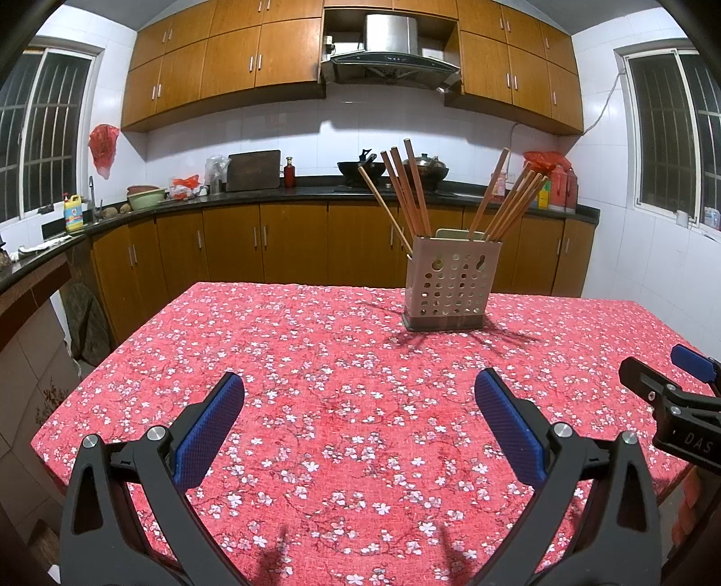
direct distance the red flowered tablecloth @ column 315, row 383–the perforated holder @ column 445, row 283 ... 224 mm
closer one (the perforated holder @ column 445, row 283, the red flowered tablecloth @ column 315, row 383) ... the red flowered tablecloth
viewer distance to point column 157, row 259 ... 1454 mm
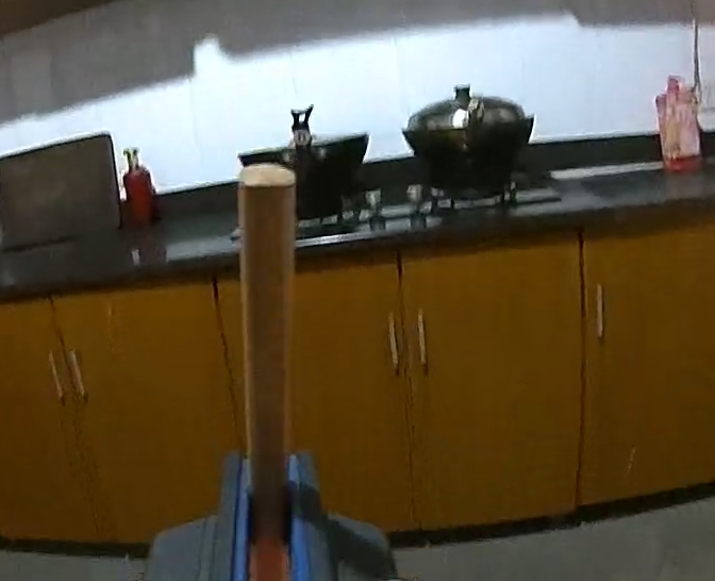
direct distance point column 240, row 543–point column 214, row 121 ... 1832 mm
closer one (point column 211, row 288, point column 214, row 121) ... point column 211, row 288
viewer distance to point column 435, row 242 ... 1293 mm
